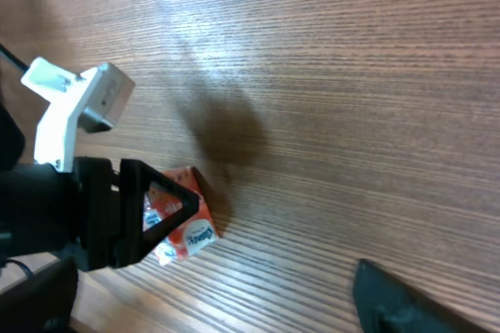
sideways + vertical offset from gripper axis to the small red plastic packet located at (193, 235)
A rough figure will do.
19 millimetres to the left; 98 millimetres down

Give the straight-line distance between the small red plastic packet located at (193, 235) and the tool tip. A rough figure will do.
174 millimetres

